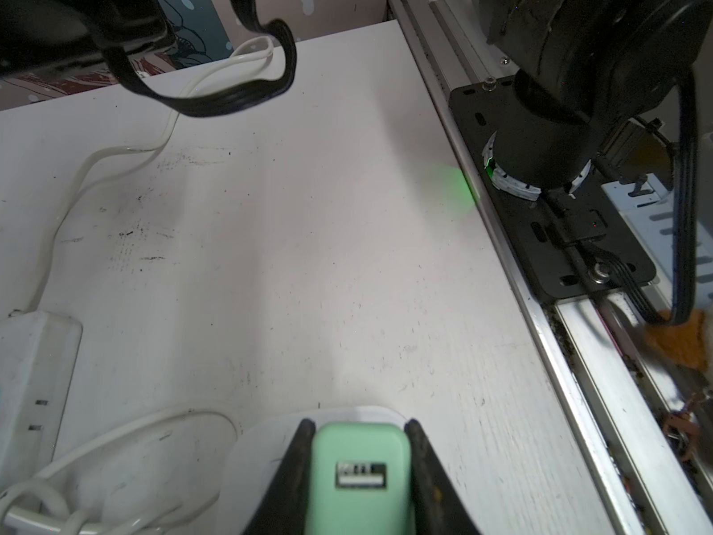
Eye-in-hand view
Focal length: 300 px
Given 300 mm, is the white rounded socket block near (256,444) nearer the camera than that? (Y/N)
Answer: Y
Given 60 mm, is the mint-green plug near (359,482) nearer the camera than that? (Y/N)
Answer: N
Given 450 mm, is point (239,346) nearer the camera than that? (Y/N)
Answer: Y
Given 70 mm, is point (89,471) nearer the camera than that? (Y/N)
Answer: N
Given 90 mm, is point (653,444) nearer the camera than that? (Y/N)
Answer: N
